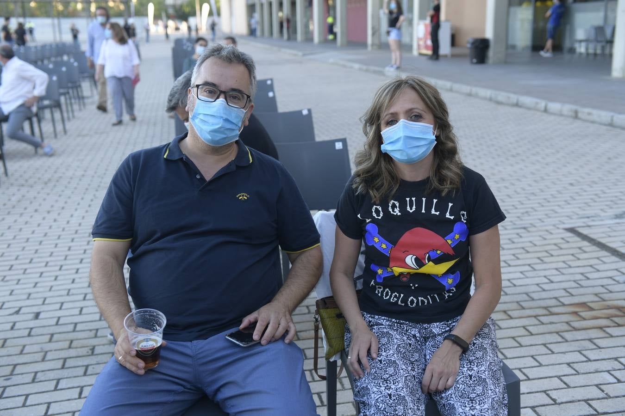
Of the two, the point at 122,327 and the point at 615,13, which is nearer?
the point at 122,327

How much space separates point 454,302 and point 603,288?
2320mm

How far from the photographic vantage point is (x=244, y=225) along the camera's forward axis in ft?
8.11

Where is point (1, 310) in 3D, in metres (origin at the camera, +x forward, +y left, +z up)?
(4.27, 2.05, -0.68)

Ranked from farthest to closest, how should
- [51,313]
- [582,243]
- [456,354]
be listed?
[582,243] → [51,313] → [456,354]

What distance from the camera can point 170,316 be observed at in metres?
2.40

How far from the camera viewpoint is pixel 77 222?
20.4ft

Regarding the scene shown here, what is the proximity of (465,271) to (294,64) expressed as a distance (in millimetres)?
24321

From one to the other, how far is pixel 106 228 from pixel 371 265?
40.6 inches

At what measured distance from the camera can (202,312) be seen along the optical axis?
240cm

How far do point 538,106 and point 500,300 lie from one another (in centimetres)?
829

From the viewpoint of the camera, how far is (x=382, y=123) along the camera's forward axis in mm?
2561

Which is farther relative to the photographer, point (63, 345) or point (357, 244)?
point (63, 345)

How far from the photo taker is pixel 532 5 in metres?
22.7

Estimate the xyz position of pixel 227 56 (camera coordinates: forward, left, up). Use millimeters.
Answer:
(2611, 343, 612)

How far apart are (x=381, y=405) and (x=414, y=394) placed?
126 mm

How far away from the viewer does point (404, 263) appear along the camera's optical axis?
2430mm

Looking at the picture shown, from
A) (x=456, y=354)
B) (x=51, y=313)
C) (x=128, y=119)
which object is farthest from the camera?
(x=128, y=119)

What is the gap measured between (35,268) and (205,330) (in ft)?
10.4

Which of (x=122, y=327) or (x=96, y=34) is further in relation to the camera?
(x=96, y=34)

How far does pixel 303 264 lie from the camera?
8.67 ft

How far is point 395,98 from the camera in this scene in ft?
8.21

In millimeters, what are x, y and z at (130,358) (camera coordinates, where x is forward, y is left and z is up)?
(2172, 612, -506)
